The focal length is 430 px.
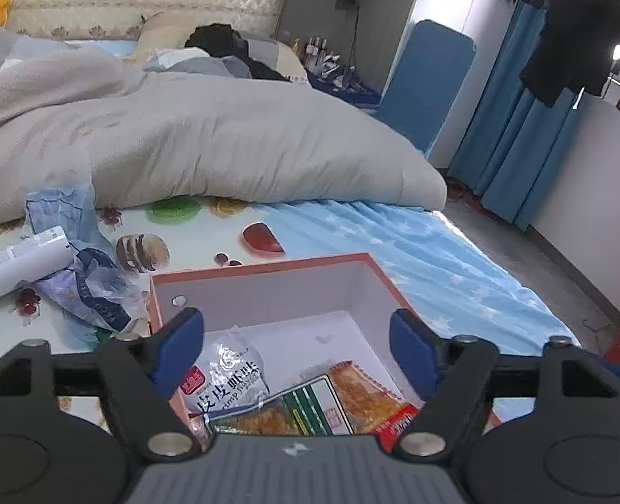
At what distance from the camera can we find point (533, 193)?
209.0 centimetres

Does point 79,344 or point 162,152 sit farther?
point 162,152

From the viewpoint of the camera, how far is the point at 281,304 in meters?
0.593

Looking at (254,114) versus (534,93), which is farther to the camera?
(534,93)

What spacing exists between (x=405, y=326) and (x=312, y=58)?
2.079 m

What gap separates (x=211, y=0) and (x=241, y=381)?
1.717 metres

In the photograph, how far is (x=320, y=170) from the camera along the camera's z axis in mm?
848

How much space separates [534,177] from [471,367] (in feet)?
7.592

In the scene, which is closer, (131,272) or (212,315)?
(212,315)

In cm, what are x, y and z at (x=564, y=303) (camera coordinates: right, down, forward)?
(127.8, 28.0, 187.2)

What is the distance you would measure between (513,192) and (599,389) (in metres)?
2.356

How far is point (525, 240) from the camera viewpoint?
2231mm

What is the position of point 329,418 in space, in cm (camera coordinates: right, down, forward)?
(2.2, 18.1, 43.8)

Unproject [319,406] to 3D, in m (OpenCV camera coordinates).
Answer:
(0.011, 0.168, 0.443)

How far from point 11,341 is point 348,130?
2.625 feet

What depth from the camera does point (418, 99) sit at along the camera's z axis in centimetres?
172.1

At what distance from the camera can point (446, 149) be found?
2361 mm

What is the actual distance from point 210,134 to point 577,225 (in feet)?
6.730

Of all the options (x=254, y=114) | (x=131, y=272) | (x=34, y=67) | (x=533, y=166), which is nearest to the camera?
(x=131, y=272)

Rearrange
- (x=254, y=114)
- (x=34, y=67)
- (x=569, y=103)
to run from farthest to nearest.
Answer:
(x=569, y=103) → (x=254, y=114) → (x=34, y=67)

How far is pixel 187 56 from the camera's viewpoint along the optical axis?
44.66 inches

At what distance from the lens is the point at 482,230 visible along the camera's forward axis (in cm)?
218.8

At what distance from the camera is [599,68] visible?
1.069m
